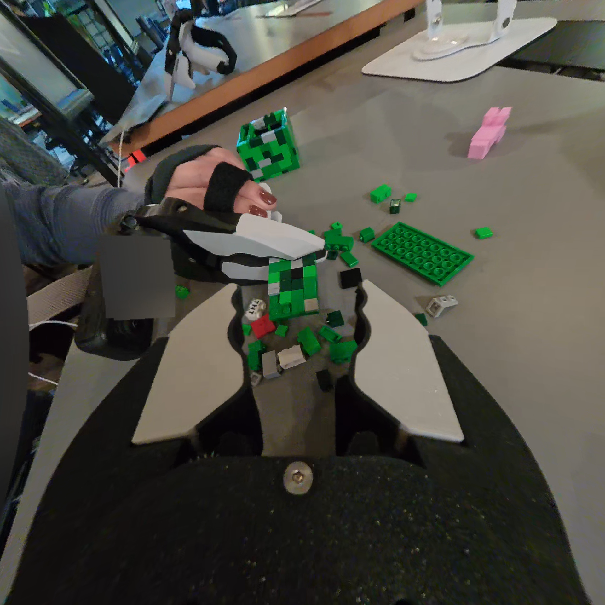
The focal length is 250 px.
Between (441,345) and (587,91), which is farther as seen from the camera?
(587,91)

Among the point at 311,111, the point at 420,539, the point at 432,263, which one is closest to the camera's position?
the point at 420,539

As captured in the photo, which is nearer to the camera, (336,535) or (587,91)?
(336,535)

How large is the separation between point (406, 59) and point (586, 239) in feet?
1.428

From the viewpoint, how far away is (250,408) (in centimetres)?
7.9

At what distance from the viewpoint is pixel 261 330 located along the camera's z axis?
19.4cm

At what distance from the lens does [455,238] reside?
0.191 metres

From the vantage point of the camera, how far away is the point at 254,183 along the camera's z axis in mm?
176

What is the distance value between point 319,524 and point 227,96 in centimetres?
70.0

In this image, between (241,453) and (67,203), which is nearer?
(241,453)

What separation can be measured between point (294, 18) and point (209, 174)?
3.051 ft

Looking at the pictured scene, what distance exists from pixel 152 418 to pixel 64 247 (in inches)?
12.91

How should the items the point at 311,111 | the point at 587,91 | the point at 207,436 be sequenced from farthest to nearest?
the point at 311,111 → the point at 587,91 → the point at 207,436

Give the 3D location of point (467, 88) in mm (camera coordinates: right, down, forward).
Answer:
(200, -261, 309)

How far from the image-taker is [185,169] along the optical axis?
0.181 m

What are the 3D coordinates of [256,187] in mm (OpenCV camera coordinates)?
(-32, -79, 175)

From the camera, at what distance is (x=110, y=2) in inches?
158.90

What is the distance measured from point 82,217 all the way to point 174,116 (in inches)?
15.69

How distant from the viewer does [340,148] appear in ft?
1.059

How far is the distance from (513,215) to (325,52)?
596mm

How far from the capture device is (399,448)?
0.064 metres

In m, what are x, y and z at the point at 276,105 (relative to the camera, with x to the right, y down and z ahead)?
(-0.050, -0.384, 0.495)

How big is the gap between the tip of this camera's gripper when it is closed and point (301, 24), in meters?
0.859

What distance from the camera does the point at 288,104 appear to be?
47.7 cm

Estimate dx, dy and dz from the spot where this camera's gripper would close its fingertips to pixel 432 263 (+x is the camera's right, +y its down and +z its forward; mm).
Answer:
(93, -18, 36)

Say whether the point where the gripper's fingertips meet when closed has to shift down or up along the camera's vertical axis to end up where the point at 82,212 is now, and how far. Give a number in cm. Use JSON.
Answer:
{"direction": "up", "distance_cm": 8.5}

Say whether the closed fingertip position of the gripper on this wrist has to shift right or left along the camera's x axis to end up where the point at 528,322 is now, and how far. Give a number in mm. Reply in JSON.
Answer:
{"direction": "right", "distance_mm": 129}
